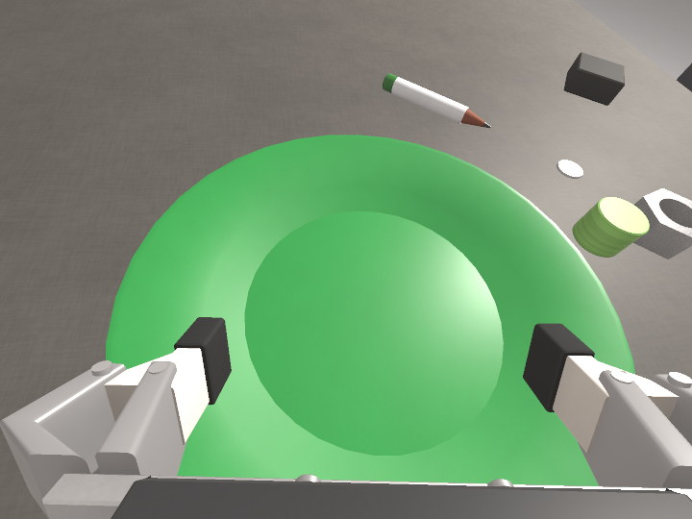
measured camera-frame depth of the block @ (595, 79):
310 mm
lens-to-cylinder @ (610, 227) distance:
192 mm
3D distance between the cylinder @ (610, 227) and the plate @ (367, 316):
153 mm
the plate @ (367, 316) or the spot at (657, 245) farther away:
The spot at (657, 245)
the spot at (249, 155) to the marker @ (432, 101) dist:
163 mm
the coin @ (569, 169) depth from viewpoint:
253 mm
